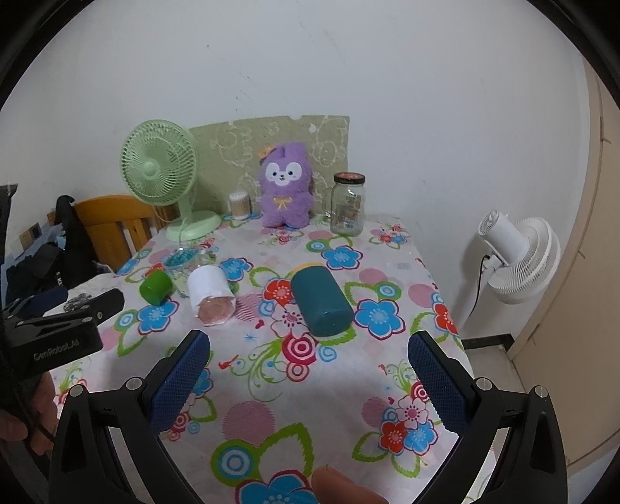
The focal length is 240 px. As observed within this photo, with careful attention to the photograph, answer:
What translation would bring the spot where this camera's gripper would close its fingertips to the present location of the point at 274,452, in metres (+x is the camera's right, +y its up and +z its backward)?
(-0.036, -0.156, -0.058)

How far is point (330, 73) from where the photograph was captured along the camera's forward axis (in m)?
0.471

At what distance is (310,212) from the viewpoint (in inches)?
27.14

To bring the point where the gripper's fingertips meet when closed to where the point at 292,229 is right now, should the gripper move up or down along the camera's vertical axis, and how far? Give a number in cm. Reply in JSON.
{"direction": "up", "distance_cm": 12.6}

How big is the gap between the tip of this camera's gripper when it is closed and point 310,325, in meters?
0.177

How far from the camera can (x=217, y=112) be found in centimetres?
53.9

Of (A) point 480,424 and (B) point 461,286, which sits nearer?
(A) point 480,424

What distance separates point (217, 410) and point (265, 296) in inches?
7.91

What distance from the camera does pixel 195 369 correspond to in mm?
90

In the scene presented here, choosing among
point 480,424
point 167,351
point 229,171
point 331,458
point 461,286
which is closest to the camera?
point 480,424

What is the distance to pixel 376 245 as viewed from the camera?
1.728 feet

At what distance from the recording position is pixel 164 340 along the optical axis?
30.6cm

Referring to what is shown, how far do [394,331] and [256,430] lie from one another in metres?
0.229

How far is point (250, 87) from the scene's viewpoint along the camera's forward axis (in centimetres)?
50.0

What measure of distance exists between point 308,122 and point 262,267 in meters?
0.405

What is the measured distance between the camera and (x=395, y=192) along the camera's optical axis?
2.101 feet

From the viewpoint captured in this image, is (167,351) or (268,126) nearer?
(167,351)

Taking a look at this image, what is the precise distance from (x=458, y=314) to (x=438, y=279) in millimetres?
254

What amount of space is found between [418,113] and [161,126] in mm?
646

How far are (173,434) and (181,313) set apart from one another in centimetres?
21.0

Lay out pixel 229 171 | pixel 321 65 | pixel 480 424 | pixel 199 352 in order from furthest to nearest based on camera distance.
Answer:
pixel 229 171 → pixel 321 65 → pixel 199 352 → pixel 480 424

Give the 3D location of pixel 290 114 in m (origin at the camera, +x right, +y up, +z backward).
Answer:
(-0.049, 0.400, -0.543)

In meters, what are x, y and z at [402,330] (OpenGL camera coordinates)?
(0.139, -0.096, -0.323)

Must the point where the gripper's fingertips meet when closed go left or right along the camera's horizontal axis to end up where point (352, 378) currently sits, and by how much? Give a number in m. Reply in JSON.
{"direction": "right", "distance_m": 0.052}

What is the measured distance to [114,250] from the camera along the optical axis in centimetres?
78.4

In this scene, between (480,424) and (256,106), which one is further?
(256,106)

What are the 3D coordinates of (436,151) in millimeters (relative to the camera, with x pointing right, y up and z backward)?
(367, 325, -558)
